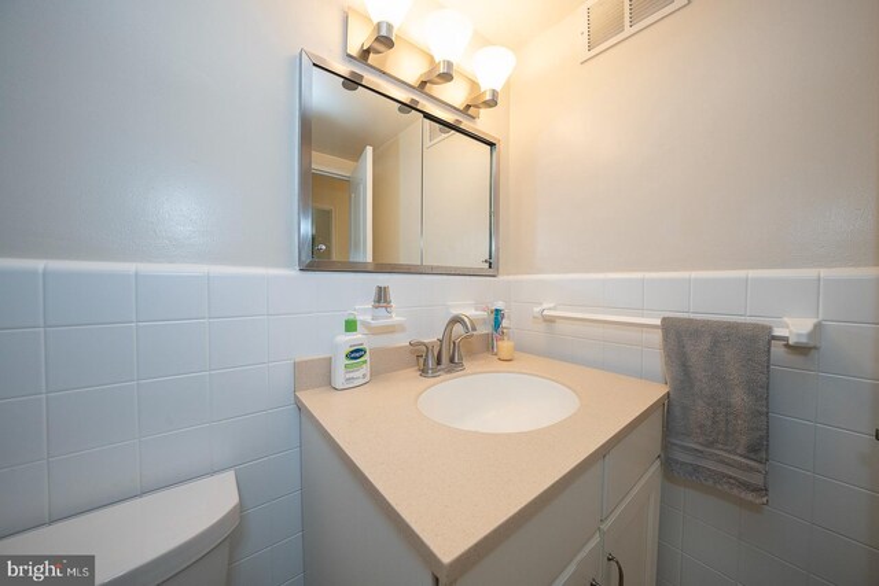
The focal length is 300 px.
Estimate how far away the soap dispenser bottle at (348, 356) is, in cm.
79.5
